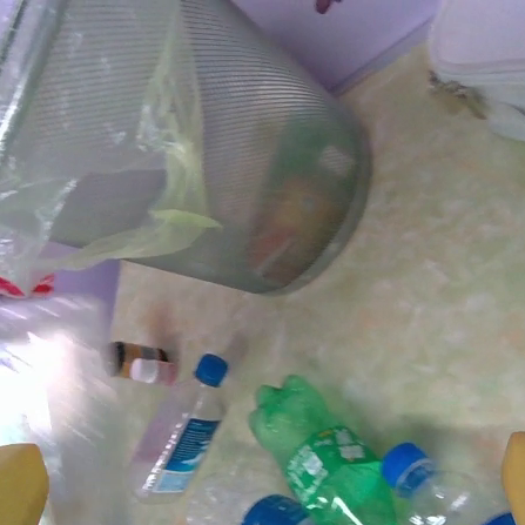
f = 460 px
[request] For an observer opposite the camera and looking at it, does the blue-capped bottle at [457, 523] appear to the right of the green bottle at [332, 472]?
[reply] no
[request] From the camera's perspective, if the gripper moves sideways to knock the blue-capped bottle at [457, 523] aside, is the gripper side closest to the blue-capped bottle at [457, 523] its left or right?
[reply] right
